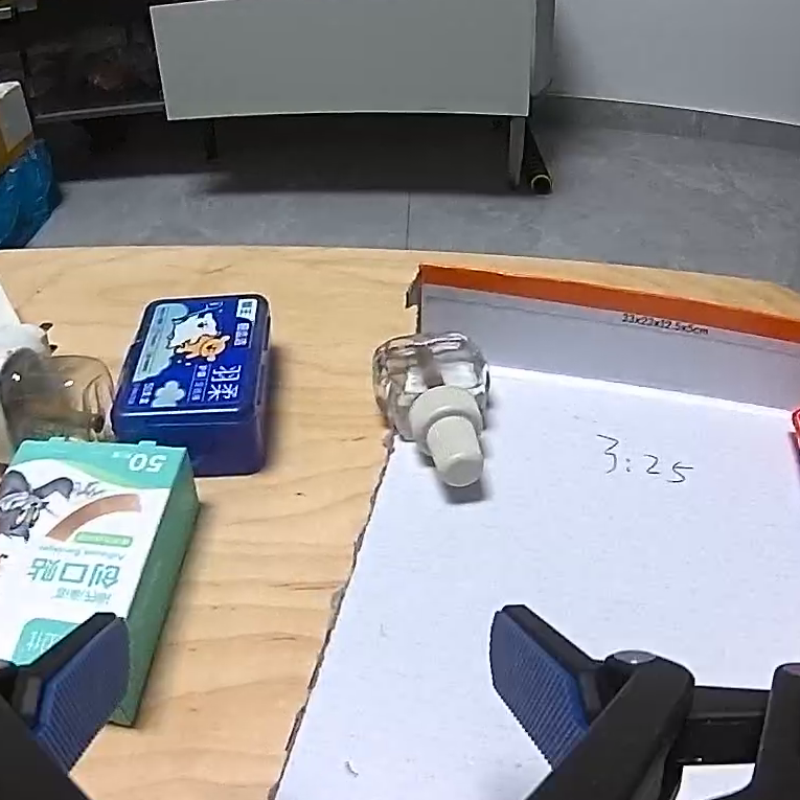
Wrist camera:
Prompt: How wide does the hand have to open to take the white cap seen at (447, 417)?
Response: 2.4 centimeters

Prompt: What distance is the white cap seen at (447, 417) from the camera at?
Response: 29.0 centimeters

